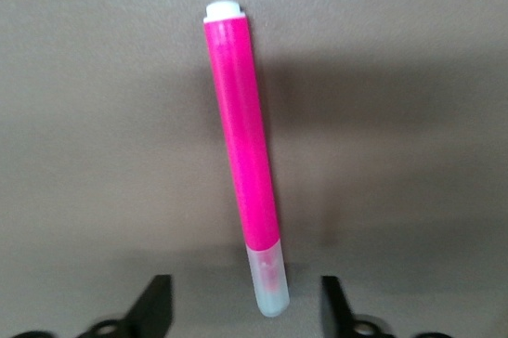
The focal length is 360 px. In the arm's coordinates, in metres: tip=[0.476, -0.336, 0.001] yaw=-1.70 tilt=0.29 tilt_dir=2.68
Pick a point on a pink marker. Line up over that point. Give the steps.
Pink marker: pixel (243, 152)
Spot straight below the gripper: (248, 280)
Offset right in the image ≈ 0.003 m
Offset up in the image ≈ 0.069 m
Image right, in the arm's axes = (cos(yaw), sin(yaw)) = (cos(-1.70), sin(-1.70)) = (-0.129, -0.992)
Image up, in the arm's axes = (-sin(yaw), cos(yaw)) = (0.992, -0.129)
Move = offset right × image right + offset up × image up = 0.003 × (-0.129, -0.992) + 0.069 × (0.992, -0.129) = (0.068, -0.012) m
Goal = tip + move = (0.476, -0.336) + (0.068, -0.012) = (0.544, -0.348) m
Length of the move = √(0.068² + (-0.012)²) = 0.069 m
Lined up to begin with (within 0.02 m)? 0.069 ≥ 0.02, so no
